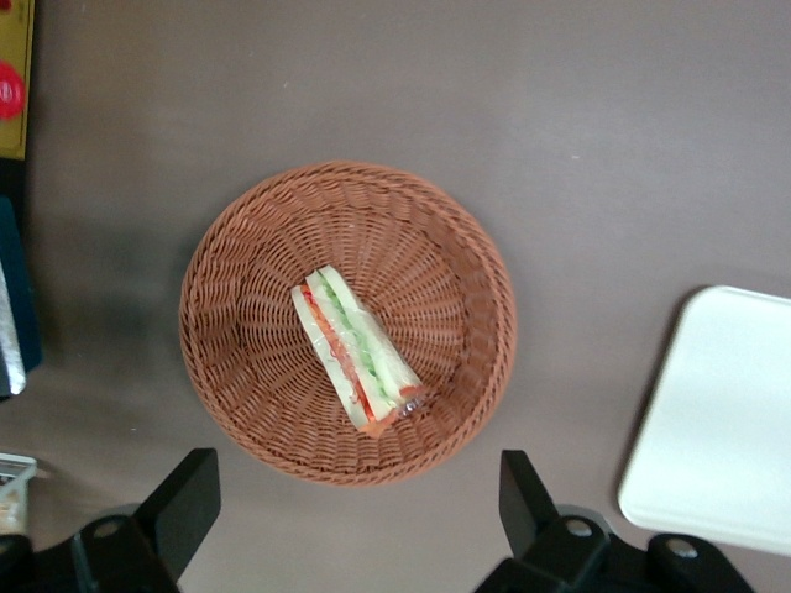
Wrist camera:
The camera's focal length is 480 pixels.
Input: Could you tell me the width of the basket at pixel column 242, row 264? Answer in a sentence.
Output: It measures about 29.1 cm.
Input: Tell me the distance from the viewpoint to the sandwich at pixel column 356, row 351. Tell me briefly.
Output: 38.0 cm.
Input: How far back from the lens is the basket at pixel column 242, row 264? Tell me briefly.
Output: Maybe 44.0 cm.
